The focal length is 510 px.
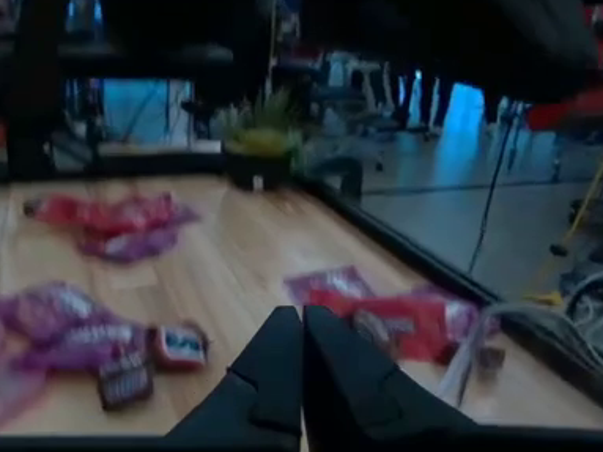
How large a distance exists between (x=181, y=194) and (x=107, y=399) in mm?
402

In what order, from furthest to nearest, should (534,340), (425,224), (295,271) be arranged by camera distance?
(425,224)
(295,271)
(534,340)

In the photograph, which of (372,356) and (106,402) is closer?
(372,356)

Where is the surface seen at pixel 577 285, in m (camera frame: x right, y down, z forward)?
(1.322, 0.293, 2.653)

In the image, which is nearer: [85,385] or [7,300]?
[85,385]

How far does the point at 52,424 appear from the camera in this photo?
281 millimetres

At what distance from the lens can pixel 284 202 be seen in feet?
2.211

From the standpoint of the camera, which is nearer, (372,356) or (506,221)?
(372,356)

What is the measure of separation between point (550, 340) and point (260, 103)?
484mm

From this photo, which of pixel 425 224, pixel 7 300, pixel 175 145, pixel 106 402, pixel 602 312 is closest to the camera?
pixel 106 402

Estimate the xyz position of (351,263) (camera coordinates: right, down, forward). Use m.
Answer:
(0.048, 0.038, 0.524)

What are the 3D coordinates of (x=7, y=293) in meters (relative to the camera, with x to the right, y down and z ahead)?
(-0.245, 0.056, 0.398)

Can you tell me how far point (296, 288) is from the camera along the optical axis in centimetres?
46.1

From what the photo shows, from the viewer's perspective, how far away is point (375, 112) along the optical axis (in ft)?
15.067

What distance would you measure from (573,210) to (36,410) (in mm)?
4002

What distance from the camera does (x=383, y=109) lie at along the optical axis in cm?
461.3

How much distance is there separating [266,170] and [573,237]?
3098 millimetres

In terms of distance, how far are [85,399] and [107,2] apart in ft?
0.799

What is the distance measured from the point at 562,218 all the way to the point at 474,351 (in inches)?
139.86

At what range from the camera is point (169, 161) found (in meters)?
0.745

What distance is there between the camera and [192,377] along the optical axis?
1.100ft

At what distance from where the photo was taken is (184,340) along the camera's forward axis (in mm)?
345

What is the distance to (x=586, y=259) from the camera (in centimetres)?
301.6
